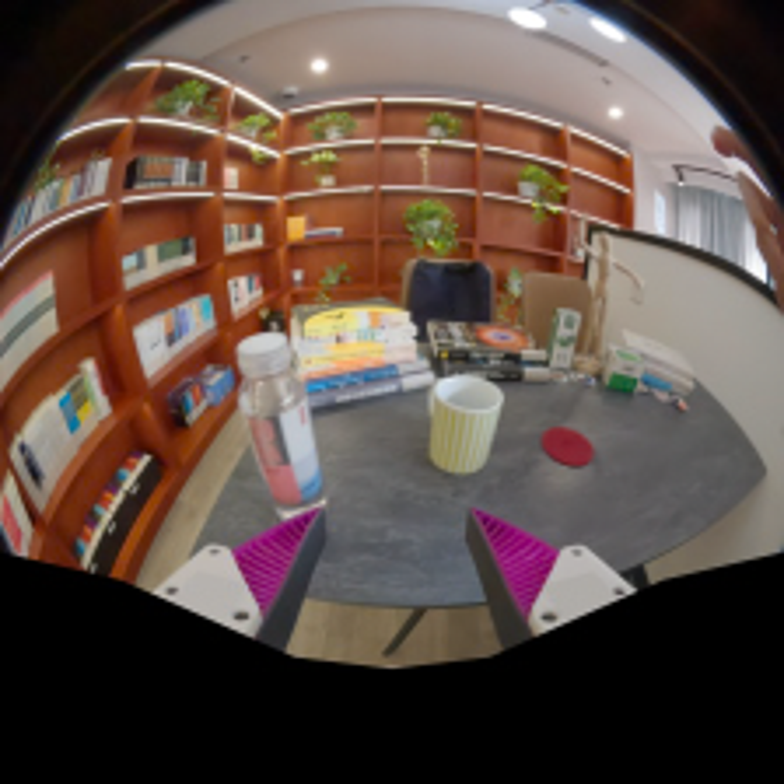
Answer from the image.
(1) Suppose the picture is spun 180°: on which side of the white cap at [267, 351] does the cup at [463, 411] land, right or left?
Solution: Left.
(2) Scanning the image left to right, which of the cup at [463, 411] or the white cap at [267, 351] would the arm reach last?
Solution: The cup.
(3) A robot ignoring depth compares the image sizes of the cup at [463, 411] and the white cap at [267, 351]. Would it overestimate or underestimate the true size of the white cap at [267, 351] relative to the cup at [463, 411]?
Solution: Overestimate.
